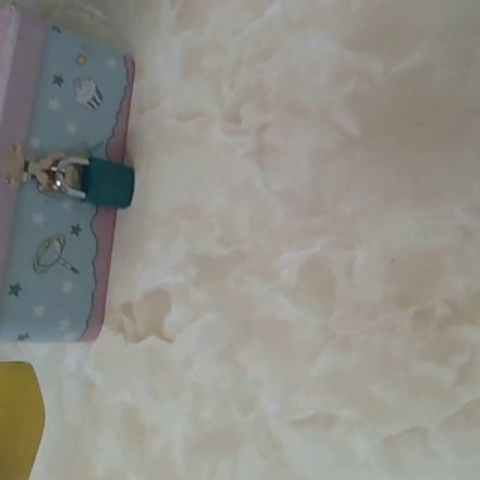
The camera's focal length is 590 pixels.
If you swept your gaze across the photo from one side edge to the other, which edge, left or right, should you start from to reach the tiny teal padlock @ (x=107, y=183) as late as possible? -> right
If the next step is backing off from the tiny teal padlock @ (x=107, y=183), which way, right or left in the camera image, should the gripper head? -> right
